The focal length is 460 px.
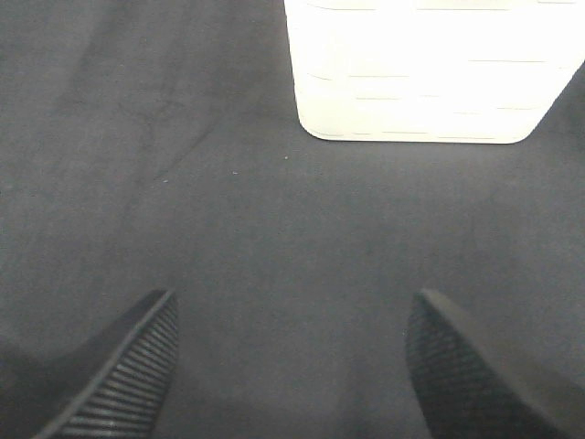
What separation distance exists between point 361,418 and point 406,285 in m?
0.100

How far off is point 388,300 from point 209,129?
23.0 cm

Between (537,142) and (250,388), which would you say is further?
(537,142)

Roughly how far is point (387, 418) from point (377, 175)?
19.5 centimetres

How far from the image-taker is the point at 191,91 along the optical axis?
18.39 inches

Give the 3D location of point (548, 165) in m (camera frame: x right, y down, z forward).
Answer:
(0.224, -0.034, 0.403)

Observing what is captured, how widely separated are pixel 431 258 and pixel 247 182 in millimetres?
167

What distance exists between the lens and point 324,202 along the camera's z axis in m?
0.389

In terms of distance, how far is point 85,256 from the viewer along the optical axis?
0.368 meters

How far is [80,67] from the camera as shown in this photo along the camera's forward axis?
19.28 inches

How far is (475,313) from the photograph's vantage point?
0.333 metres

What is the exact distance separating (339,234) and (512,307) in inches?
5.37

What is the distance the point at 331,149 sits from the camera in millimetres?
421

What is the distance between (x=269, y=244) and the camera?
0.369m

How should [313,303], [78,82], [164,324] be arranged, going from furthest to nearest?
[78,82] → [313,303] → [164,324]

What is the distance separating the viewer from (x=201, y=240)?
37.2 cm

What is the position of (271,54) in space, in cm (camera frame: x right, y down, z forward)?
(-2.3, -16.0, 49.3)

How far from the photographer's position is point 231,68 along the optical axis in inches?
19.05

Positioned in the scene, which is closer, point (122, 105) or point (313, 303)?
point (313, 303)

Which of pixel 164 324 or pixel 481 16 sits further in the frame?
pixel 481 16

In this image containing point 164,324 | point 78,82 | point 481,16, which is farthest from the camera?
point 78,82

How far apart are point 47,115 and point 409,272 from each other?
1.219 ft

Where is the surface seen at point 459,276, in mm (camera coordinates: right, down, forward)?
(127, 56, 349)
